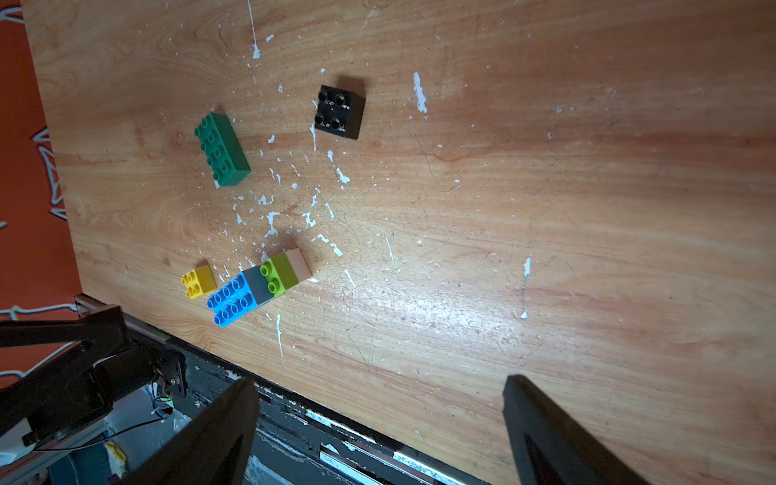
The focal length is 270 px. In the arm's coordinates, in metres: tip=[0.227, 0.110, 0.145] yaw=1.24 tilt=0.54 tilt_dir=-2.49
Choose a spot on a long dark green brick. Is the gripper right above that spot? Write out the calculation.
Long dark green brick: at (222, 148)
Going straight down, the gripper lands at: (457, 277)
Gap right in the image ≈ -0.238 m
Gap up in the image ≈ 0.099 m
Image right, in the arm's axes = (cos(yaw), sin(yaw)) = (cos(1.24), sin(1.24)) = (0.325, 0.946)
Image up, in the arm's axes = (-sin(yaw), cos(yaw)) = (-0.946, 0.325)
Move = gap right × image right + gap up × image up = -0.238 × (0.325, 0.946) + 0.099 × (-0.946, 0.325) = (-0.171, -0.193) m
New position = tip + move = (0.227, 0.110) + (-0.171, -0.193) = (0.056, -0.083) m
Distance to move = √((-0.171)² + (-0.193)²) = 0.258 m
Lined up (within 0.02 m)? 0.258 ≥ 0.02, so no
